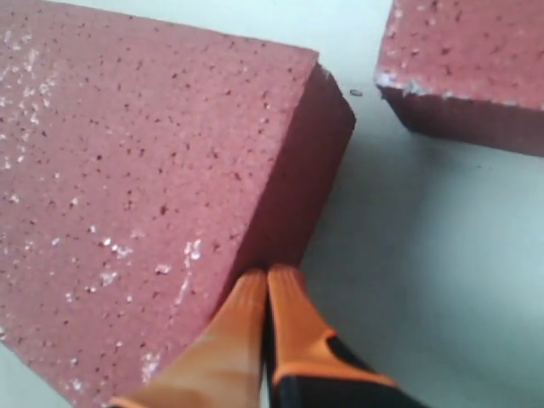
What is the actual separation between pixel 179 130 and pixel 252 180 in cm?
2.9

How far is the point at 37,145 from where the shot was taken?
14.4 cm

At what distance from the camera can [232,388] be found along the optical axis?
6.3 cm

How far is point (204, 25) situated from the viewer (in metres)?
0.218

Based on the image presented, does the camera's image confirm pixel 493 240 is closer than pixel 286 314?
No

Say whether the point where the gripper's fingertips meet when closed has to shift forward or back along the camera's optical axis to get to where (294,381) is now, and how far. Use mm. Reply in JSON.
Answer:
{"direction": "back", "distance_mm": 55}

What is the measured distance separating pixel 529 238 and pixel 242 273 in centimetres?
9.8

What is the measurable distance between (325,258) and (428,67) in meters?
0.086

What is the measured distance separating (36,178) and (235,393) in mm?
113

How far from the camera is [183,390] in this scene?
0.062 m

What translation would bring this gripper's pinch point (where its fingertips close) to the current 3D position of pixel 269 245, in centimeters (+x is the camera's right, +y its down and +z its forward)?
(0.0, -1.5, 0.4)

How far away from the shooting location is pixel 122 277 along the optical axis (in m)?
0.122

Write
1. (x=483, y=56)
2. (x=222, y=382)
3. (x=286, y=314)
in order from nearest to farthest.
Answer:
(x=222, y=382)
(x=286, y=314)
(x=483, y=56)

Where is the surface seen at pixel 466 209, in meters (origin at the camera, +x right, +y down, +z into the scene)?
(0.070, 0.008, 0.152)

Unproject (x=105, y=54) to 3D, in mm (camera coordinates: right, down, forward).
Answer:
(-55, -44, 140)

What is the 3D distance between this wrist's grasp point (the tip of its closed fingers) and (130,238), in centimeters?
4.4

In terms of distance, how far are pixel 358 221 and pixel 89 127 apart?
105mm

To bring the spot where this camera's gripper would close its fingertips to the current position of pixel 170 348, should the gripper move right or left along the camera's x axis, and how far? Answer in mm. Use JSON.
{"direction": "left", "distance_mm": 26}

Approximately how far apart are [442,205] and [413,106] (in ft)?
0.144

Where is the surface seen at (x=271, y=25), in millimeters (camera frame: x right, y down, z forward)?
(0, -78, 202)

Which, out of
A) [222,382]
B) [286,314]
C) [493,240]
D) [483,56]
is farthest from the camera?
[493,240]

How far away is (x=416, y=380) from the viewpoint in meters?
0.150

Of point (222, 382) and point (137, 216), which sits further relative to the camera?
point (137, 216)

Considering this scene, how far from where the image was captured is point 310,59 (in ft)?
0.374

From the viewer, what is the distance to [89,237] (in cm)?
12.9

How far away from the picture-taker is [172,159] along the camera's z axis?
12.4 centimetres

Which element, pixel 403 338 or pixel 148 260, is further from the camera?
pixel 403 338
